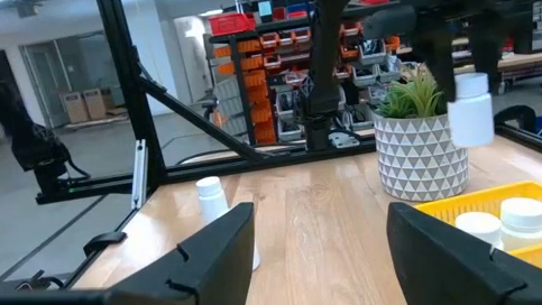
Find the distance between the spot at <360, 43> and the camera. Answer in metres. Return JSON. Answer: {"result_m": 2.125}
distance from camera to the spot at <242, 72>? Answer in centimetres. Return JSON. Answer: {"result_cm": 252.6}
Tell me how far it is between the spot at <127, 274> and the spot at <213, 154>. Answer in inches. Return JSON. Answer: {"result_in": 17.3}
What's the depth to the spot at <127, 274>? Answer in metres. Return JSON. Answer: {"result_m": 0.480}
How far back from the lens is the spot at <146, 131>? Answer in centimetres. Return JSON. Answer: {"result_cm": 76.3}
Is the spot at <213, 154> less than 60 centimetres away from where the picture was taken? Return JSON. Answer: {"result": false}
